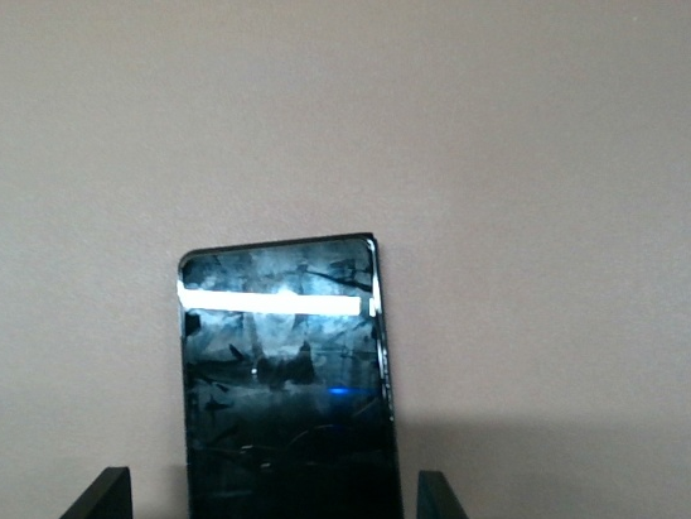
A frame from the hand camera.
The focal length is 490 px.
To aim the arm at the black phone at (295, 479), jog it 6 millimeters right and 1 millimeter up.
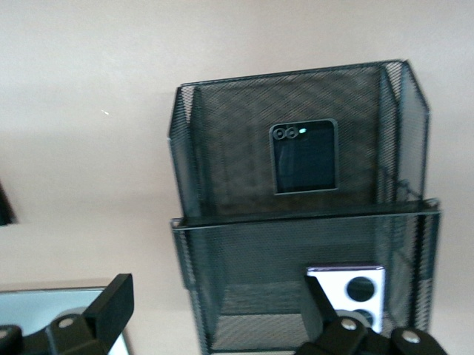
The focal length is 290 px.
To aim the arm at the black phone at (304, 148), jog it 84 millimeters right and 75 millimeters up.
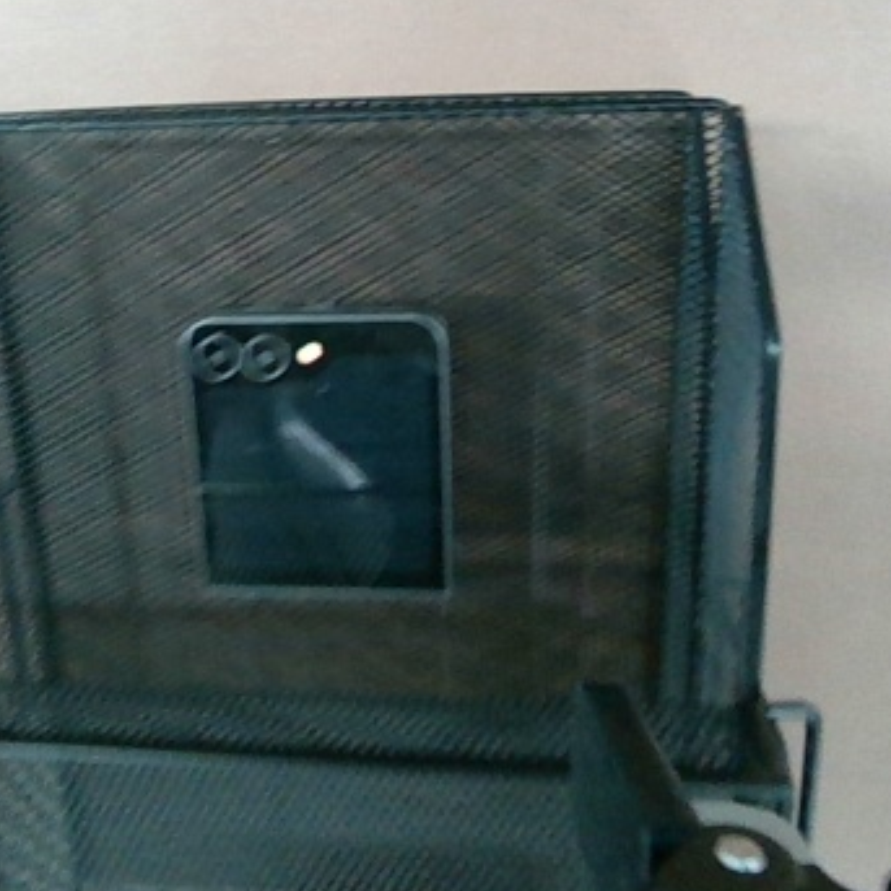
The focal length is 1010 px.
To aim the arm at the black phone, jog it 3 millimeters right and 27 millimeters up.
